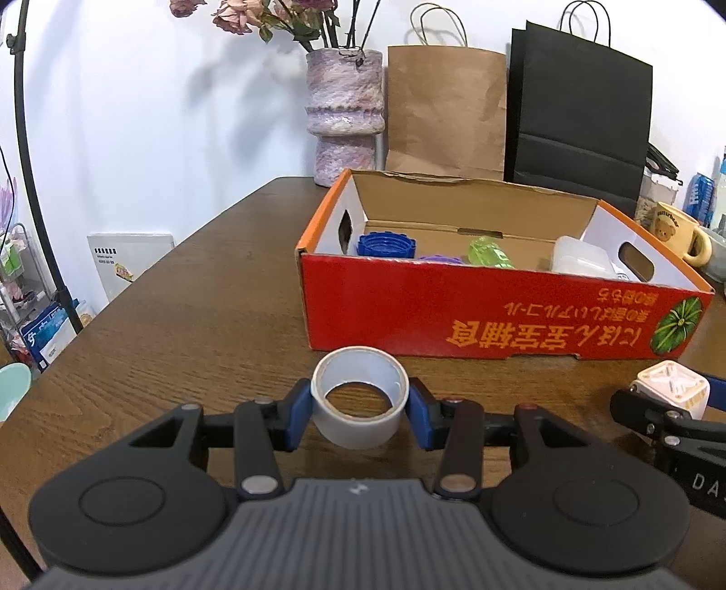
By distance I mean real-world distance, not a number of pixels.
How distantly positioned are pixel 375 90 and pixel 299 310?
416 mm

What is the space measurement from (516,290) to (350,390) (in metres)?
0.113

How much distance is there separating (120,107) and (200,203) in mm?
387

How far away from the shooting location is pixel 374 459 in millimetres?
157

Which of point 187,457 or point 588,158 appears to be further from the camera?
point 588,158

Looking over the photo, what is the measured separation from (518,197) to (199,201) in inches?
27.98

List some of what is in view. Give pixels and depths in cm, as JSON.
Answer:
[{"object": "white tape roll", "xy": [360, 404], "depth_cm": 18.7}]

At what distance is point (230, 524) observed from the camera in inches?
1.82

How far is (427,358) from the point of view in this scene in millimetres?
218

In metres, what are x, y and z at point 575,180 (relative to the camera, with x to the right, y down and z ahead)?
(0.362, -0.205, 0.461)

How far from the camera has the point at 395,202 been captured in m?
0.389

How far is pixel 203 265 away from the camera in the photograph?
32.9 centimetres

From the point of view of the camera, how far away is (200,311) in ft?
0.855

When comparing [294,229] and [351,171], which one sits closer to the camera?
[351,171]

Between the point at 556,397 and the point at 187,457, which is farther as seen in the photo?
the point at 556,397

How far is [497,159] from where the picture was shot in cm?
51.0

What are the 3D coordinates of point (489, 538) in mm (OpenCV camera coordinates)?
(21, 39, 43)

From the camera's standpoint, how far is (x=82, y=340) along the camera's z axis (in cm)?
22.2
